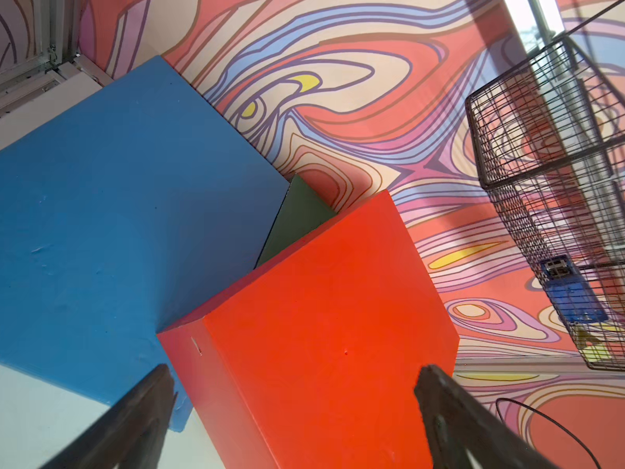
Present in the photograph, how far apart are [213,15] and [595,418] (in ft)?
3.472

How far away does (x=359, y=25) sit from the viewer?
0.317m

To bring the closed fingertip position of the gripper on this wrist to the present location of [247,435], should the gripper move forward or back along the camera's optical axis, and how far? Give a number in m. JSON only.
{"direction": "forward", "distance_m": 0.087}

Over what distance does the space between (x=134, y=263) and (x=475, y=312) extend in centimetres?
74.3

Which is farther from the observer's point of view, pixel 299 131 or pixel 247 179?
pixel 299 131

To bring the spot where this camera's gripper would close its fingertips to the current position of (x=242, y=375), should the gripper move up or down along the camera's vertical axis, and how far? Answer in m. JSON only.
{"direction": "down", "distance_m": 0.038}

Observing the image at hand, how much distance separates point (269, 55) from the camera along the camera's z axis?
35.5 centimetres

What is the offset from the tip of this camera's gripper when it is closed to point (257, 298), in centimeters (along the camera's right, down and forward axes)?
(-3.5, -0.5, 9.9)

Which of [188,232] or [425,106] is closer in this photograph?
[188,232]

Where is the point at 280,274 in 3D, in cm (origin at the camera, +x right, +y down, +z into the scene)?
(-2.7, 3.1, 21.4)

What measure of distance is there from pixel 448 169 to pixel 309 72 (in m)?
0.256

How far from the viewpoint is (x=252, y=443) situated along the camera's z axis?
18.1 cm

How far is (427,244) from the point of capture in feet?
1.827

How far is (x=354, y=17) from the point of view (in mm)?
312

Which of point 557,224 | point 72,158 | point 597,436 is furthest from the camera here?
point 597,436

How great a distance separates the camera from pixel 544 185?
1.348ft

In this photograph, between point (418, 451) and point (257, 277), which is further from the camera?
point (418, 451)

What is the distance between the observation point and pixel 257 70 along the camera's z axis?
14.63 inches

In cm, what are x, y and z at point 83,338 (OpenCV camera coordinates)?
(-18.8, 8.0, 20.1)

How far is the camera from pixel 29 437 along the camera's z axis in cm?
23.4

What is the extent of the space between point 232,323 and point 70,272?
0.509ft

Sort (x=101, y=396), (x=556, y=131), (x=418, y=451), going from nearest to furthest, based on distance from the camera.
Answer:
(x=101, y=396)
(x=418, y=451)
(x=556, y=131)

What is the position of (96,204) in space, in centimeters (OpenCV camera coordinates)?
(-20.6, -2.7, 23.4)

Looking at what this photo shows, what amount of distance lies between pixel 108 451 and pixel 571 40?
39.7 cm

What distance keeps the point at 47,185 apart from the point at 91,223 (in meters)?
0.044

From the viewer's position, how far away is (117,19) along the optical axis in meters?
0.349

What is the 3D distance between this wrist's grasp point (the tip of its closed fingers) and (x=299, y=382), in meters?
0.117
